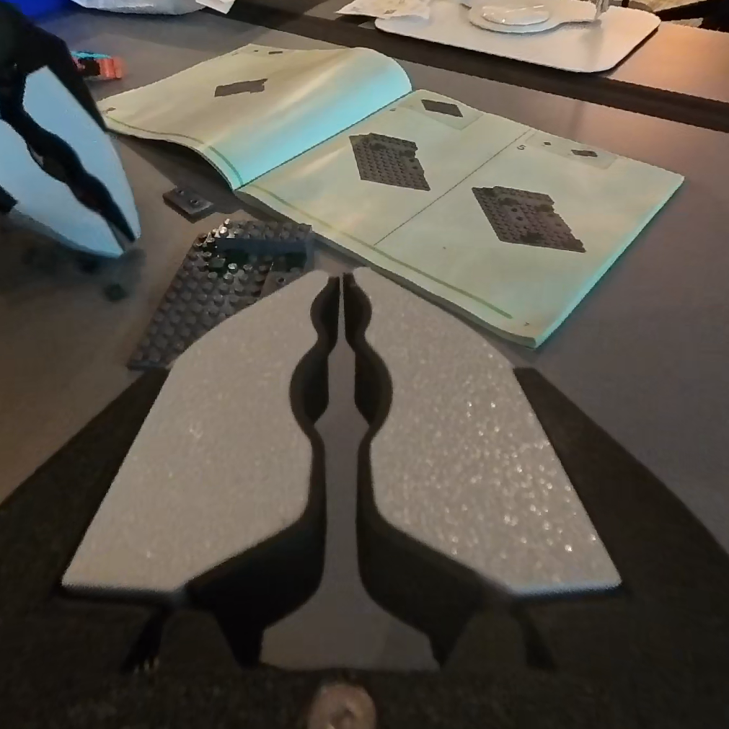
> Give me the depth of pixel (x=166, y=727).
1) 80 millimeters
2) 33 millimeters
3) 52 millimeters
3
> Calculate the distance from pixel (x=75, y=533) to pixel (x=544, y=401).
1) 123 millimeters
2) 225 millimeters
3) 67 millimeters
3
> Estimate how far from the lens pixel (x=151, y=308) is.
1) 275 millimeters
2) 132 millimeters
1
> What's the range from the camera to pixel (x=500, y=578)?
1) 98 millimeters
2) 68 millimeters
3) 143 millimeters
2
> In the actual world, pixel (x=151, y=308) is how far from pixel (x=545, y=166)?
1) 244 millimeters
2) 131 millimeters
1
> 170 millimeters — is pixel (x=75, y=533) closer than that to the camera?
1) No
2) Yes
2
